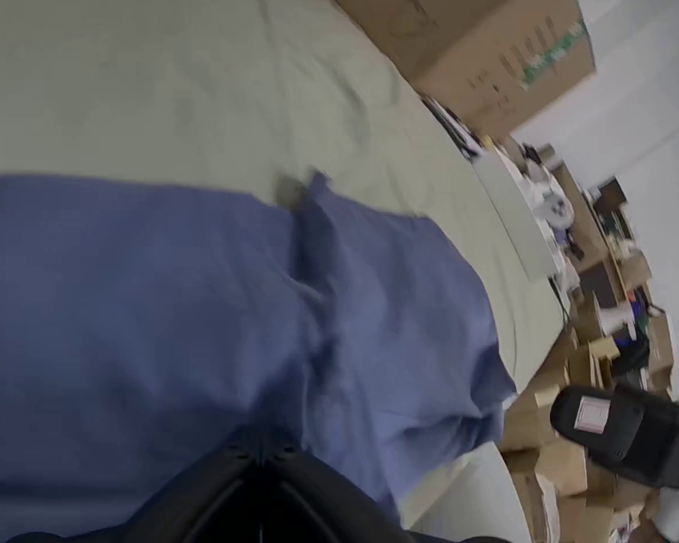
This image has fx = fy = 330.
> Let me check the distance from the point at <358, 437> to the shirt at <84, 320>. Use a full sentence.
The shirt at <84, 320> lies at a distance from the point at <358, 437> of about 5.2 inches.
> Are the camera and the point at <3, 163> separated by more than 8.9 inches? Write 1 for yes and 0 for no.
0
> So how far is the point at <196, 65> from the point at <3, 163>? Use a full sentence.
The actual distance between the point at <196, 65> and the point at <3, 163> is close to 6.7 inches.
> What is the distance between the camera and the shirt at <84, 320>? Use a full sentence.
From where the picture was taken, the shirt at <84, 320> is about 3.5 inches away.
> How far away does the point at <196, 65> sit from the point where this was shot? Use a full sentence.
From the lens, the point at <196, 65> is about 8.3 inches away.
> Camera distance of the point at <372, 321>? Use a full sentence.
The point at <372, 321> appears at a camera distance of 7.1 inches.
